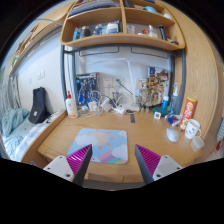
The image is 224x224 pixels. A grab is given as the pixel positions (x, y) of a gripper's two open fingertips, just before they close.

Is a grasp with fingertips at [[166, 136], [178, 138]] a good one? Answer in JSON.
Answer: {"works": true}

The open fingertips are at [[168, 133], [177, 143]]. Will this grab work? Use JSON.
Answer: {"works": false, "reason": "finger_hits_object"}

